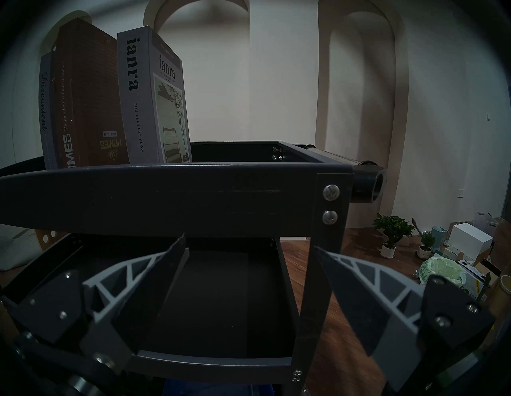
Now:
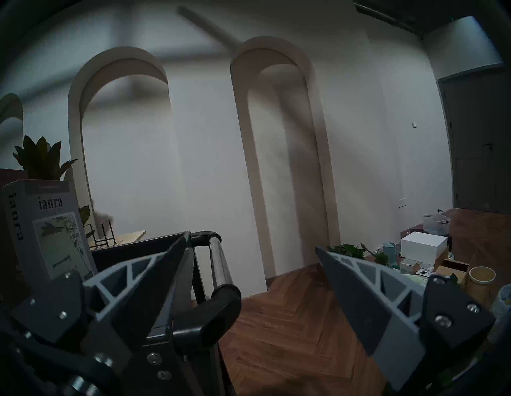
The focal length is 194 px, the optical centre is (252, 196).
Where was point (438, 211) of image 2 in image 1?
[488, 214]
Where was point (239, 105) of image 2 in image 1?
[320, 43]
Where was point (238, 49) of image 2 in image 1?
out of view
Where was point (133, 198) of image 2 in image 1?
[197, 124]
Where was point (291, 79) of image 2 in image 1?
[379, 29]
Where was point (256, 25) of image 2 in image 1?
out of view
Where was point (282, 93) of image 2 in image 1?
[368, 41]
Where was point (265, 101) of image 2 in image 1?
[348, 45]
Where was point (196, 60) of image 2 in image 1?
out of view
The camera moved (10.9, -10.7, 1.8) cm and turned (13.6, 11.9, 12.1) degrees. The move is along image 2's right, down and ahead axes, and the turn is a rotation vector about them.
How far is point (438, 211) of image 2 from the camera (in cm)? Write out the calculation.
Same point in image 1: (488, 214)
Lens distortion: too large to triangulate
Estimated depth ~ 255.7 cm
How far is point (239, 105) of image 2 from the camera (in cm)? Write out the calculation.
Same point in image 1: (320, 43)
Lens distortion: too large to triangulate
Estimated depth ~ 170.2 cm
